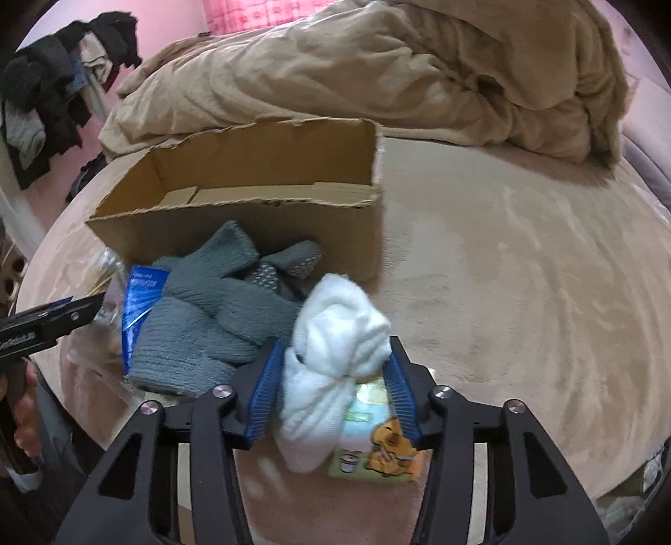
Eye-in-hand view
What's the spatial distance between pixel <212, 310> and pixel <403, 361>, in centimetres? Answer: 9.4
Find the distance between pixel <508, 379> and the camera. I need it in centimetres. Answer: 12.6
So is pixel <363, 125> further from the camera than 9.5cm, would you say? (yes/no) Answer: Yes
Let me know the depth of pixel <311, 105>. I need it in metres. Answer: 0.313
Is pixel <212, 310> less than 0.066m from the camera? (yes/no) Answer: No
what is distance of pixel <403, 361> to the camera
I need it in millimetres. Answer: 98
